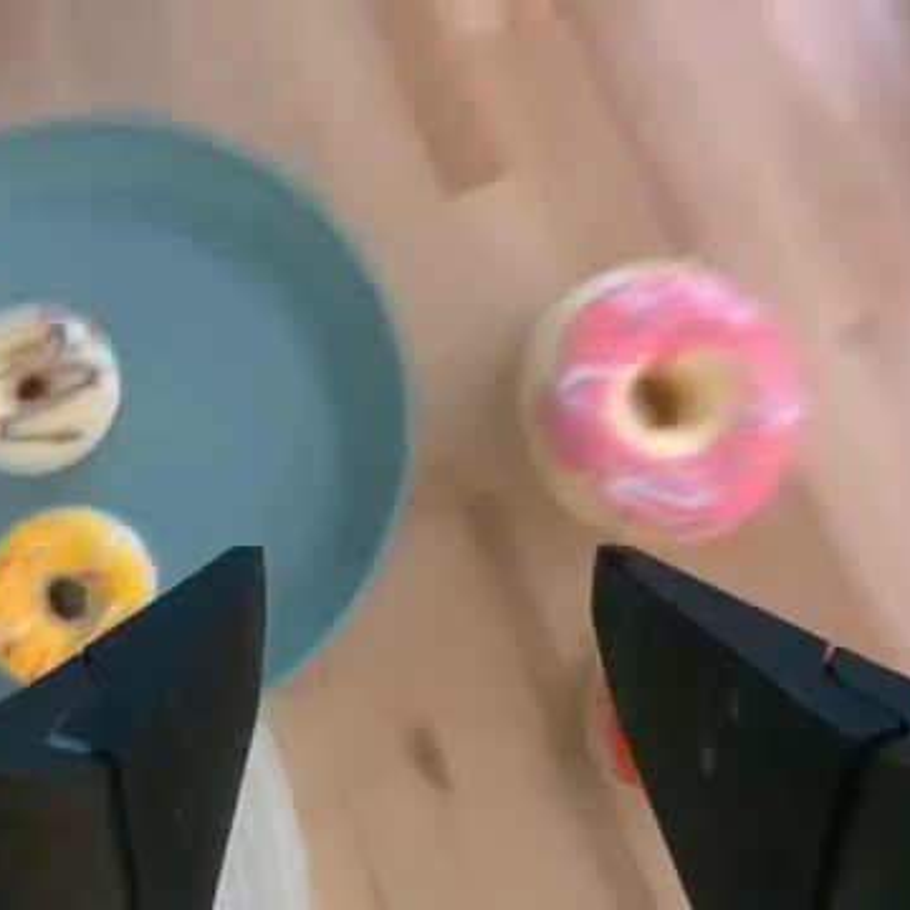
Query: Tell me the along-axis distance from the gripper's tips to the pink-frosted donut @ (663, 400). I need it in centimeters.
Result: 13.8cm
Query: Along the gripper's pointing direction, would the tiny yellow donut @ (66, 590) lie beyond a 20cm advance? Yes or no?
Result: No
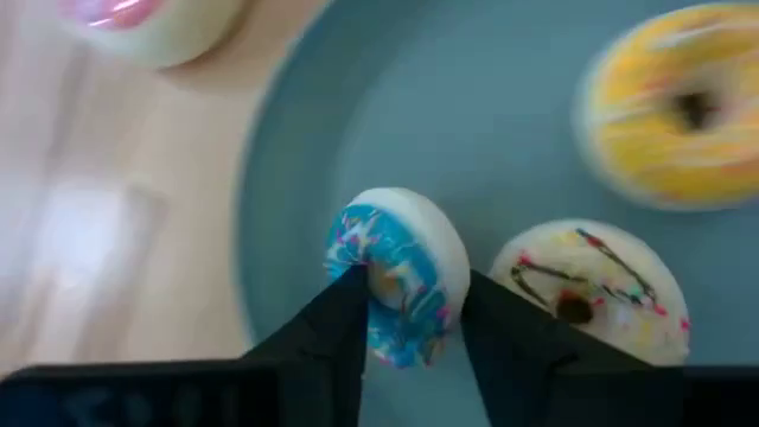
Query: Tell me the along-axis distance from the gripper's tips to the round teal plate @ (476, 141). I need it in centimeters.
Result: 2.9cm
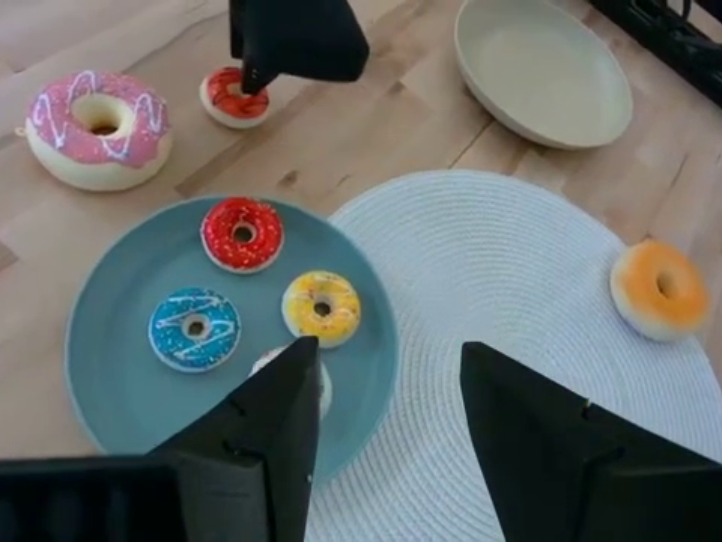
Query: Tell me the along-axis distance from the gripper's tips to the round teal plate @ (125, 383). I need it in centimeters.
Result: 13.9cm
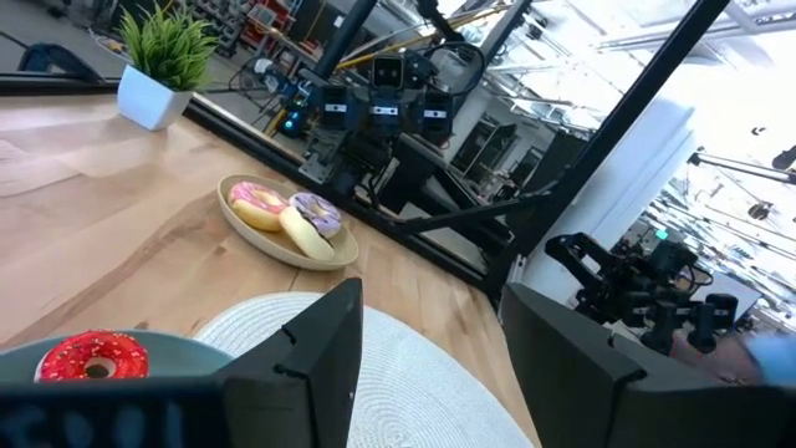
Query: Tell me the along-axis distance from the gripper's tips to the red donut @ (93, 356). I need it in centimeters.
Result: 7.6cm
